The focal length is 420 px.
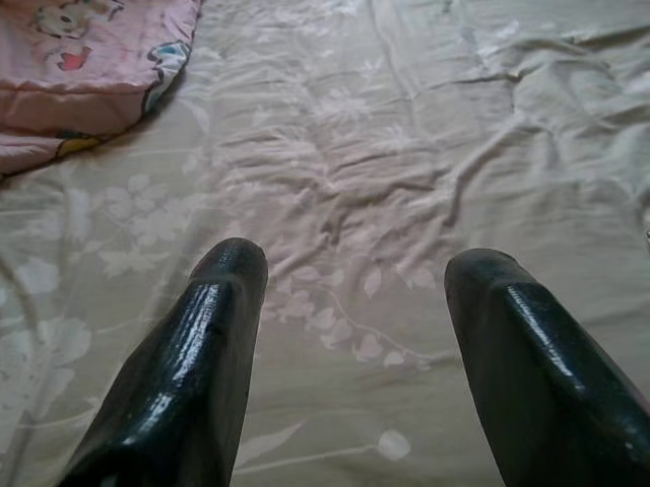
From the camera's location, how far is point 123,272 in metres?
0.413

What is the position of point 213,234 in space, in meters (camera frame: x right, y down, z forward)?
(-0.117, -0.008, 0.436)

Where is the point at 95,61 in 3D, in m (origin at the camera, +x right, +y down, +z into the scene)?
(-0.383, -0.304, 0.687)

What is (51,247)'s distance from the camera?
0.442 meters

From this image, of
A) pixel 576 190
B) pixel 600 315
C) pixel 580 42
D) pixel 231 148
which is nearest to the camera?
pixel 600 315

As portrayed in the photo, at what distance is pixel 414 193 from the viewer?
0.446 meters

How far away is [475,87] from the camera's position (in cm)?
56.9

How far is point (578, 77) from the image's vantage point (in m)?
0.560

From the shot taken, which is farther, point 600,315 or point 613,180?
point 613,180

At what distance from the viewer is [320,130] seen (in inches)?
21.32

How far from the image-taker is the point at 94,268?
41.9cm

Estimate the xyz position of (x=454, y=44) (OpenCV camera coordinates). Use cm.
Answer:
(20.8, -31.7, 65.1)

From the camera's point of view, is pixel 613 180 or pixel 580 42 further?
pixel 580 42

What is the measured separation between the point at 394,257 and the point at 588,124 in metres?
0.315

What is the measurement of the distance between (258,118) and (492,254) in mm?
528

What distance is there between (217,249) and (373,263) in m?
0.305

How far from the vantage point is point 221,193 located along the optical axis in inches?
18.79

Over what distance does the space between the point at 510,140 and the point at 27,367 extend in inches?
21.54

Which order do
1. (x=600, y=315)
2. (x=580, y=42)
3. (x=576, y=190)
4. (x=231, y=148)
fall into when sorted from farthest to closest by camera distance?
(x=580, y=42) → (x=231, y=148) → (x=576, y=190) → (x=600, y=315)

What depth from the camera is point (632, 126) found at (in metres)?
0.481

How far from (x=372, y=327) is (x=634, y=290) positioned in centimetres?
22.4

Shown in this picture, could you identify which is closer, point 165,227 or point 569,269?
point 569,269

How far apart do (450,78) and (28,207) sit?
1.893 ft
